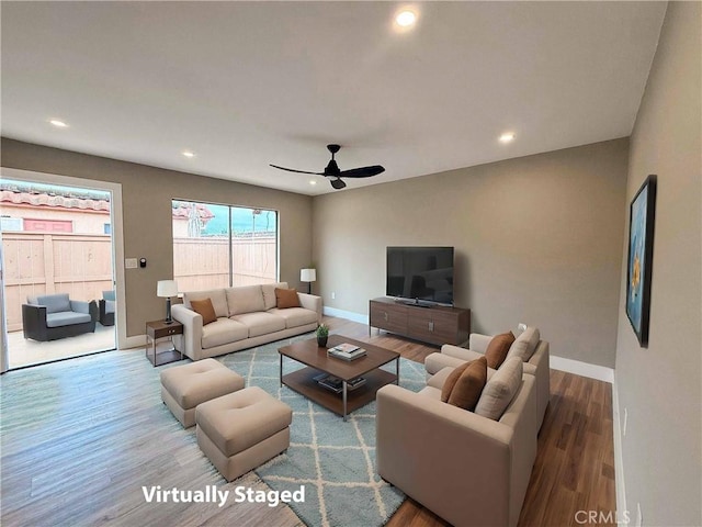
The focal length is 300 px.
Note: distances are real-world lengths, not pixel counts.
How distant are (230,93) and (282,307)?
348 cm

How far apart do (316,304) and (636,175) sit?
4.21 metres

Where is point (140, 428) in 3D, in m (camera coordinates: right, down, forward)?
(-1.73, 1.36, 2.44)

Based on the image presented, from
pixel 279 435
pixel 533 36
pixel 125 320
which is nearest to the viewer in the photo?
pixel 533 36

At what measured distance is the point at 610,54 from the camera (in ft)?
5.90

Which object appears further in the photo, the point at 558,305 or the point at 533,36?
the point at 558,305

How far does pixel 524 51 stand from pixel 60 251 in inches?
250

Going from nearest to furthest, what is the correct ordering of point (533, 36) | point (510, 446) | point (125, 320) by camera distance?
1. point (510, 446)
2. point (533, 36)
3. point (125, 320)

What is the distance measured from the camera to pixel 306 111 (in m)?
2.62

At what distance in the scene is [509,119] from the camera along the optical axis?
107 inches

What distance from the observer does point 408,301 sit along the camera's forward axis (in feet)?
16.0

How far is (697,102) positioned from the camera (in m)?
0.96

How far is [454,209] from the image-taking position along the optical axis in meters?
4.55

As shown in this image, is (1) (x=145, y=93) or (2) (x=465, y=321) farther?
(2) (x=465, y=321)

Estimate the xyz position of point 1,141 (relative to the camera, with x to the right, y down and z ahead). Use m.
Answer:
(-3.92, -1.37, 3.32)

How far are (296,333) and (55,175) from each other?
12.2 ft

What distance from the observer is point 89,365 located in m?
3.66

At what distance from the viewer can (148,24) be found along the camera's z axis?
1614 millimetres

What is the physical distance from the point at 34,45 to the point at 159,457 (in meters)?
2.78

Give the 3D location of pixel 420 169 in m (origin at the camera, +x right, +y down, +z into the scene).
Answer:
(1.07, -1.44, 4.56)

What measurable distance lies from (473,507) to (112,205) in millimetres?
5129

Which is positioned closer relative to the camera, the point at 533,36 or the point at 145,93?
the point at 533,36

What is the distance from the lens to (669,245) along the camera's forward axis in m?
1.18
